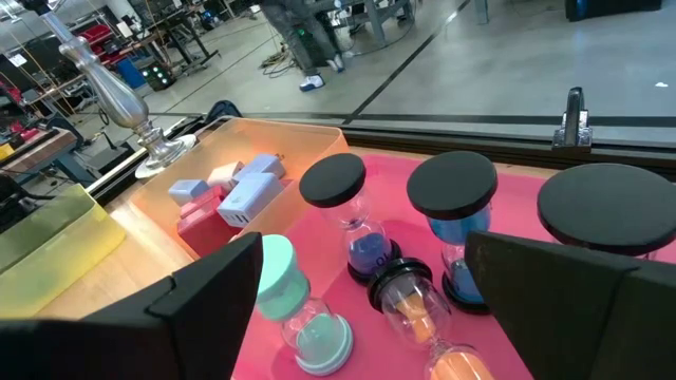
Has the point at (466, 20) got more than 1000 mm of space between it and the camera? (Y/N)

Y

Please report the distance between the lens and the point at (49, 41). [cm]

455.1 cm

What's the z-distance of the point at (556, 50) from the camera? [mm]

2057 mm

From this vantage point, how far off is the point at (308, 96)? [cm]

319.0 cm

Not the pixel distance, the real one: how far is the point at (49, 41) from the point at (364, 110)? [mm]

4750 mm

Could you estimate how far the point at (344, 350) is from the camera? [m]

0.232 m

